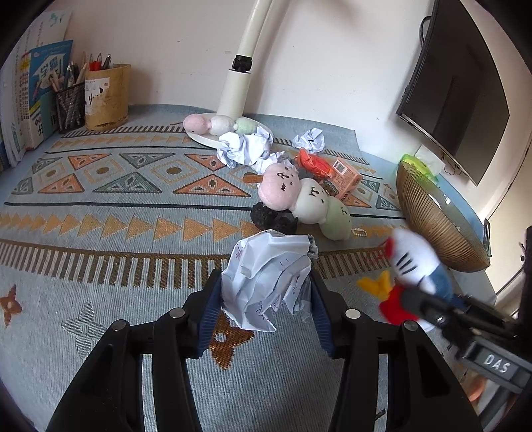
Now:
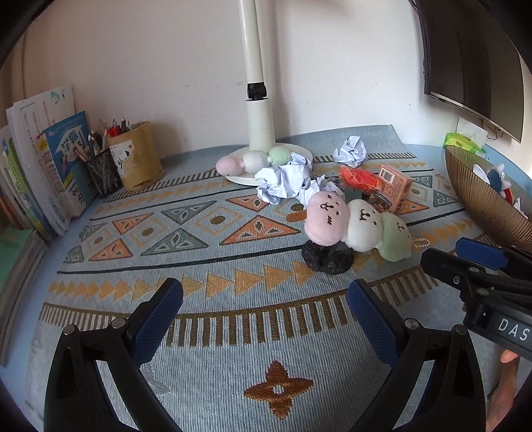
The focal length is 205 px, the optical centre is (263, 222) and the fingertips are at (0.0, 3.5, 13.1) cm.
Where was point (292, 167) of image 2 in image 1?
[255, 138]
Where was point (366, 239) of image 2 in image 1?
[311, 213]
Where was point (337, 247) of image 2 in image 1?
[284, 214]
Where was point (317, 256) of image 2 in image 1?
[266, 217]
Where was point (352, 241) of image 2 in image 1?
[299, 212]
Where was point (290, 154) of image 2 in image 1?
[256, 127]
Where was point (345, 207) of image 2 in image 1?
[298, 181]
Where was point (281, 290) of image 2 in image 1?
[227, 242]
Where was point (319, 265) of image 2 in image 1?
[266, 225]
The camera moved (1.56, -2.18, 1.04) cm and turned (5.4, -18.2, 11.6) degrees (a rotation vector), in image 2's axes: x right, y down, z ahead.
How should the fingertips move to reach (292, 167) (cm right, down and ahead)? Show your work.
In image 1: (255, 138)
Lens distortion: too large to triangulate
Depth ≈ 23.8 cm
Right of the camera = (x − centre x) × depth / focal length = (292 − 263) × 23.8 / 205 = 3.4 cm
Down from the camera = (y − centre y) × depth / focal length = (167 − 222) × 23.8 / 205 = -6.4 cm
From the fingertips = (right, down, depth) − fingertips = (3.4, -6.4, 23.8) − (0.0, 3.5, 13.1) = (3.4, -9.9, 10.7) cm
Between the fingers? no
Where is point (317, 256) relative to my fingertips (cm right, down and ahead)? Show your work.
In image 1: (266, 217)
Lens distortion: small
With the camera's turn undone = (266, 217) rotated by (-5.4, 18.2, -11.6) degrees = (334, 229)
Shift in y = 229 − 256 = -27 px
Pixels from centre = 229 − 222 = 7 px
Depth = (focal length × move down − pixels from centre × move ahead) / shift = (205 × (-2.18) − 7 × 1.04) / (-27) = (-446.9 − 7.28) / (-27) = -454.18 / (-27) = 16.8 cm
Right of the camera ≈ 4.6 cm
Down from the camera ≈ 2.9 cm
From the fingertips = (right, down, depth) − fingertips = (4.6, 2.9, 16.8) − (0.0, 3.5, 13.1) = (4.6, -0.6, 3.7) cm
Between the fingers? no
